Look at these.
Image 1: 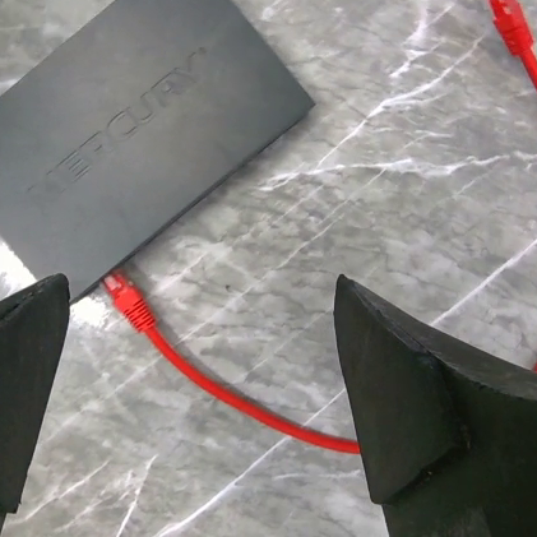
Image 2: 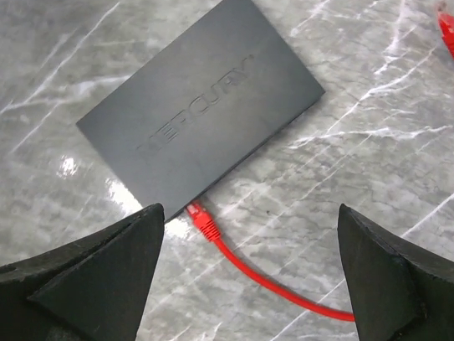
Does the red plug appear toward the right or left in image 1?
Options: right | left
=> right
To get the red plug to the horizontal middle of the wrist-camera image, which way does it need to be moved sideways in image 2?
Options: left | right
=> left
